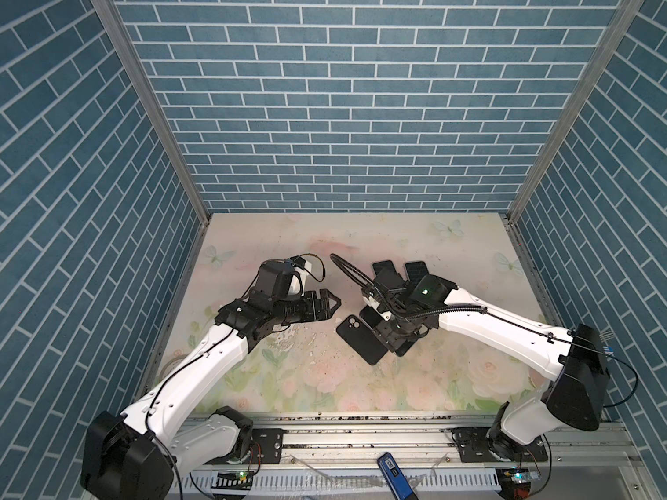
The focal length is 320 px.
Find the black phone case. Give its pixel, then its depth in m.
(362, 339), 0.926 m
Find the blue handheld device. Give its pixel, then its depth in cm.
(399, 486), 69.2 cm
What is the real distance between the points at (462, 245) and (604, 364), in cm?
72.4
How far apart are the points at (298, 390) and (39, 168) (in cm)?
71.9
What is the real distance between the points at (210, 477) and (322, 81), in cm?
100.4
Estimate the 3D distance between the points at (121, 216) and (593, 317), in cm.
126.0
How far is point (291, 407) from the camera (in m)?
0.81
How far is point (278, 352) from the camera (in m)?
0.90
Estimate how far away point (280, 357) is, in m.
0.89
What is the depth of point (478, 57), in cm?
84.3
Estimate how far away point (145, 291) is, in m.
0.91
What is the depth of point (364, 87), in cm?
89.6
